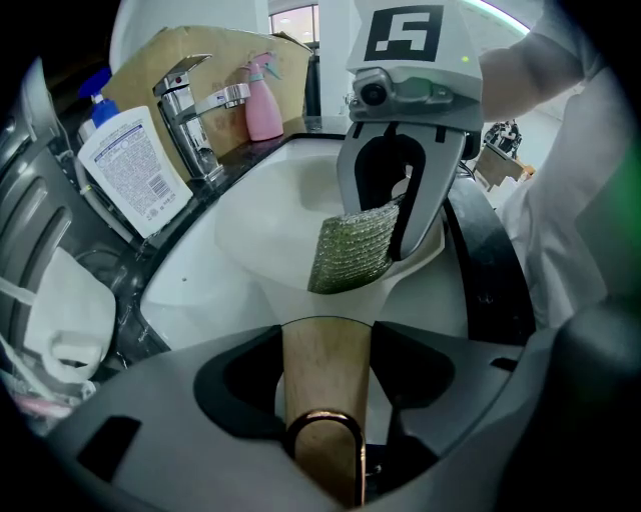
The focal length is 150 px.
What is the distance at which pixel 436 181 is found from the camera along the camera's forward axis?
0.260 feet

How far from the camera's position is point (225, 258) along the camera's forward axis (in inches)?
6.95

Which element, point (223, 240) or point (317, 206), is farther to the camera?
point (317, 206)

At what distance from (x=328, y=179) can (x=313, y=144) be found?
0.352 ft

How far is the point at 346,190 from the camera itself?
0.406ft

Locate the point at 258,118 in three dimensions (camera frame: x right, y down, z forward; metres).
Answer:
(-0.138, -0.298, 0.255)

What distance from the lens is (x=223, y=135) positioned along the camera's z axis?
0.805 ft

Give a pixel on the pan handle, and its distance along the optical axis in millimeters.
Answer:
(322, 385), 60 millimeters

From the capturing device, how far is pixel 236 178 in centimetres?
20.9

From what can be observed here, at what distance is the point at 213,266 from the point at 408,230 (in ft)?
0.701

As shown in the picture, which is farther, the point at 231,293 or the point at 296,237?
the point at 296,237

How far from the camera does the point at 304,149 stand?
30.6 centimetres

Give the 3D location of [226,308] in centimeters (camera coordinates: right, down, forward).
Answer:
(-10.8, 6.4, 15.1)

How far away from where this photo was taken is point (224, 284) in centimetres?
16.4

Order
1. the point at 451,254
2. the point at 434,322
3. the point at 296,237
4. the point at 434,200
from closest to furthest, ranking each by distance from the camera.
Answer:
1. the point at 434,200
2. the point at 434,322
3. the point at 451,254
4. the point at 296,237

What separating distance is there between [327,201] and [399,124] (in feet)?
0.728

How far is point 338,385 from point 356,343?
24 millimetres

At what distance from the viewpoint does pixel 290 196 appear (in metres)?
0.292
